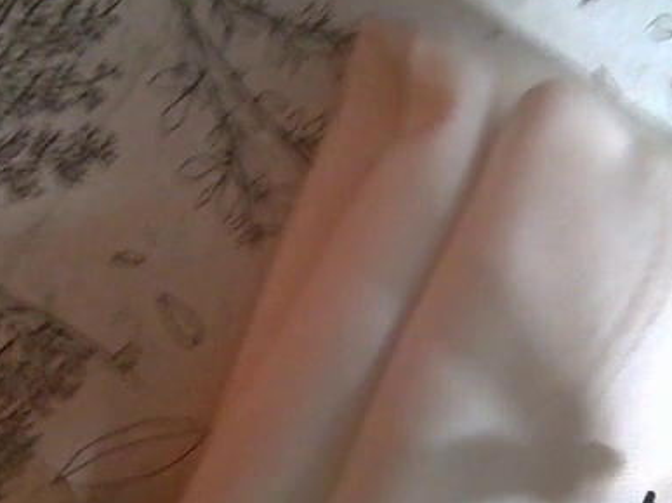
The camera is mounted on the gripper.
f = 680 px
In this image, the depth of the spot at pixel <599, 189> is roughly 11.5 cm.
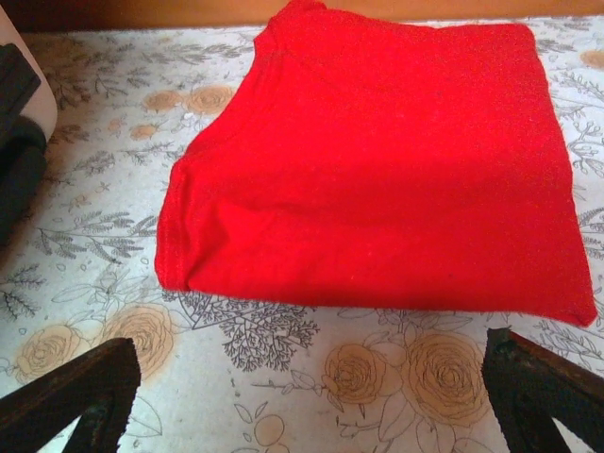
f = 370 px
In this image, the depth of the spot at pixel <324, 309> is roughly 18.1 cm.
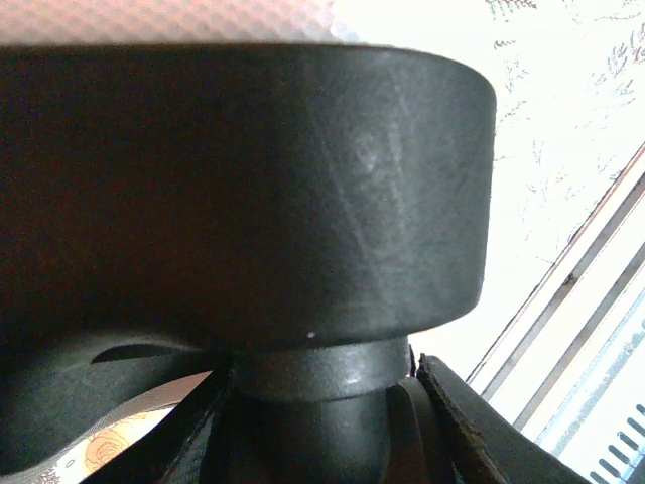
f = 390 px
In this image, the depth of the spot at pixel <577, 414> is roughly 25.9 cm.
